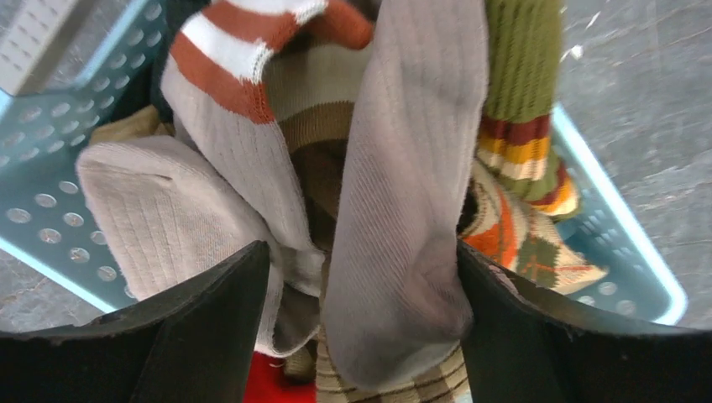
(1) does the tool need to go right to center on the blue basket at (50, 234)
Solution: no
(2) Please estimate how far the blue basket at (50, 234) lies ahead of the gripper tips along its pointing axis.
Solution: 16 mm
